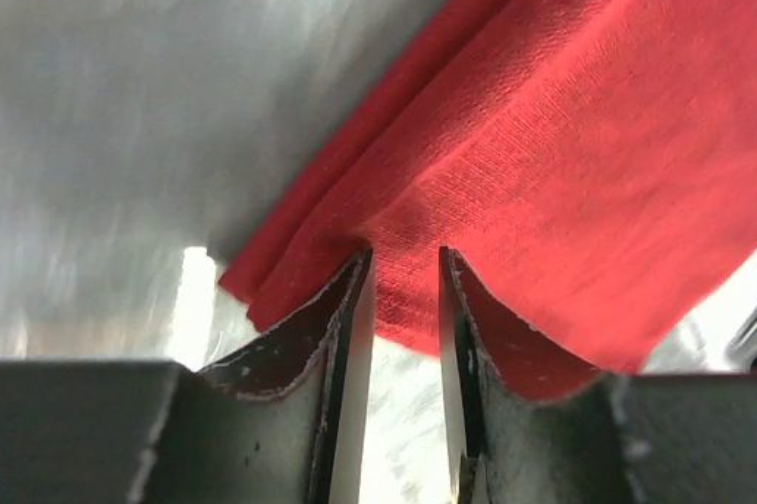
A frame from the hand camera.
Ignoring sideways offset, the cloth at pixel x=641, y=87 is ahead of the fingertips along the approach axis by 0.050 metres.
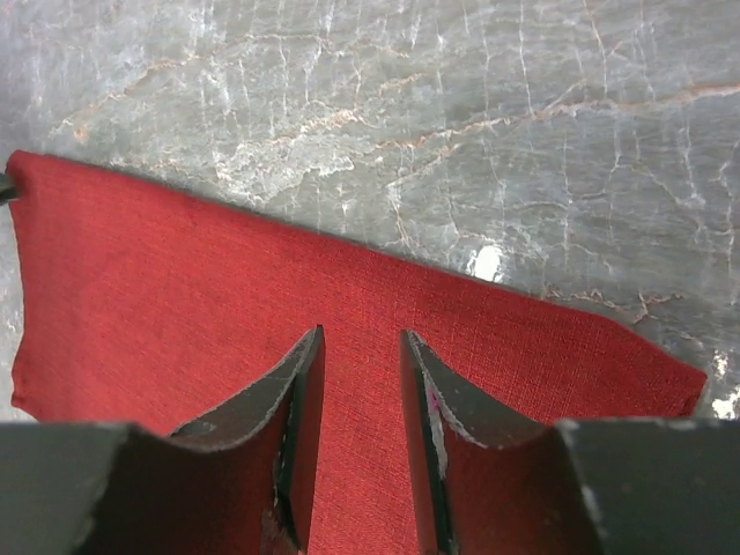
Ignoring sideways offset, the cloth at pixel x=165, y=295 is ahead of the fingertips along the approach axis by 0.098 metres.
